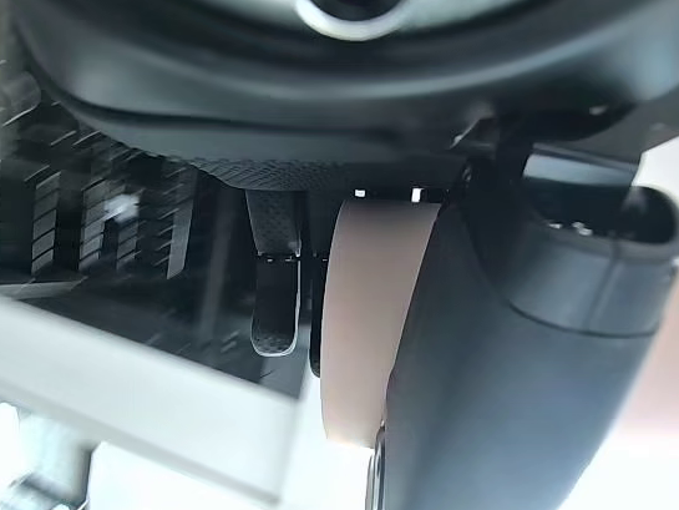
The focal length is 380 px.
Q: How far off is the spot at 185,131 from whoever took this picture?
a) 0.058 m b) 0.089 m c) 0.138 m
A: a)
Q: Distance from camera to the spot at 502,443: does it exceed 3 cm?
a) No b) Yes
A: b)
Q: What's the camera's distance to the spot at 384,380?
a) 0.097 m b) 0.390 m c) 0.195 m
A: a)
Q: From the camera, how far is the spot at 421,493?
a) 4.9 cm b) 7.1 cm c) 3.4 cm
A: b)
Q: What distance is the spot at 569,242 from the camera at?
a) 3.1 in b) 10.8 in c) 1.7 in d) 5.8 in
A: c)
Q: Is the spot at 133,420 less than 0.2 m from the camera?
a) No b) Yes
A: a)
